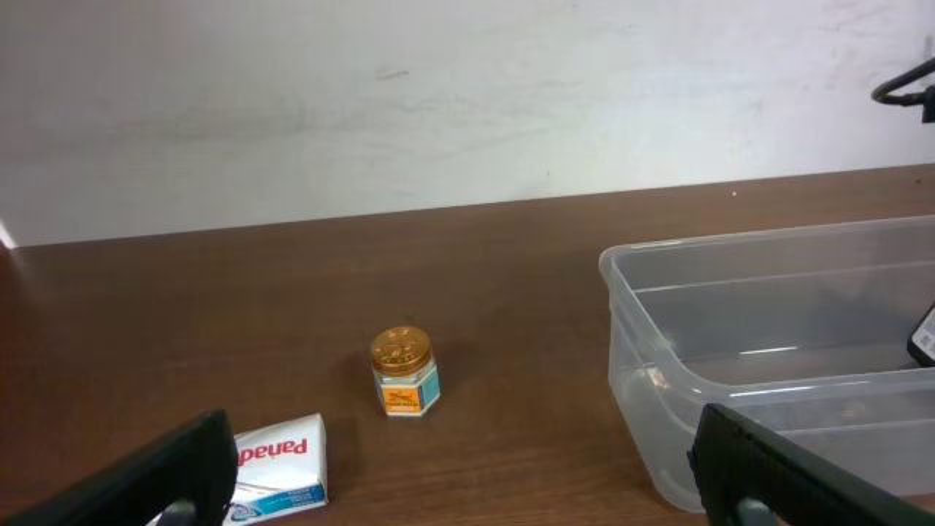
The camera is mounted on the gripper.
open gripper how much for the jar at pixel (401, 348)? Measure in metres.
0.04
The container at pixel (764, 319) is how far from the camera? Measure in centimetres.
32
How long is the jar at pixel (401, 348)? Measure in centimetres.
6
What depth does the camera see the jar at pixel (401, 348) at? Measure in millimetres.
299
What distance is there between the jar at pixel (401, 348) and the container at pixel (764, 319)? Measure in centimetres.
25
